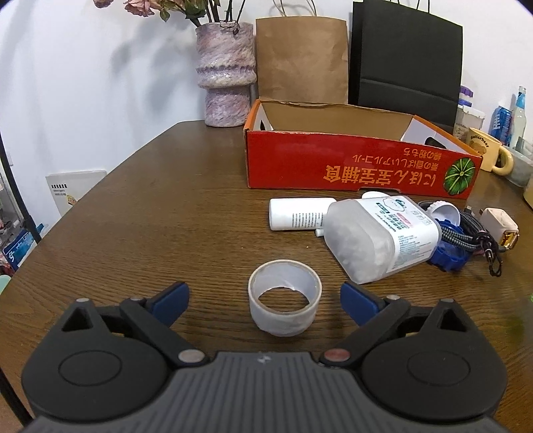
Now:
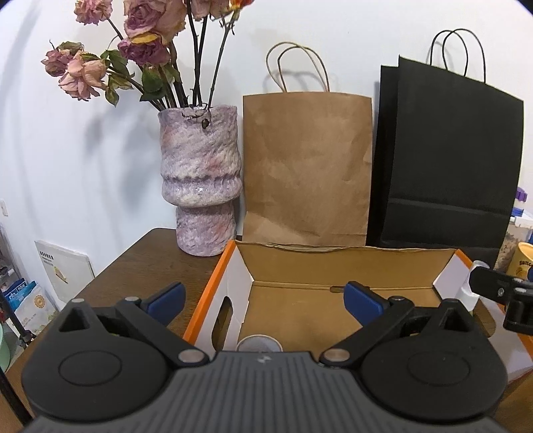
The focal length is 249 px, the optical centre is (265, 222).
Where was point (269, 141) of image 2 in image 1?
[276, 47]
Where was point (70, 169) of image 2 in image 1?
[93, 92]
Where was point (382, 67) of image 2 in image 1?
[354, 2]
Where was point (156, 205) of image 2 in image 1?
[180, 106]
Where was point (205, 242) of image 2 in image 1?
[231, 115]
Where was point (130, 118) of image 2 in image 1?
[159, 41]
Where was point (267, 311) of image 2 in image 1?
hidden
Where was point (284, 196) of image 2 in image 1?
[288, 82]
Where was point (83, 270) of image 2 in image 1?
hidden
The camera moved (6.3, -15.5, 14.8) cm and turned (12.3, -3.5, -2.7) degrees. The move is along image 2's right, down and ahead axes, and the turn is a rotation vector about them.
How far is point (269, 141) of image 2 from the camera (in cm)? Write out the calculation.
Same point in image 1: (276, 47)
Lens distortion: too large to triangulate
Depth ≈ 37.2 cm
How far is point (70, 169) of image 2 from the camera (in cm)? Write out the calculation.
Same point in image 1: (93, 92)
Lens distortion: too large to triangulate
Depth ≈ 53.9 cm
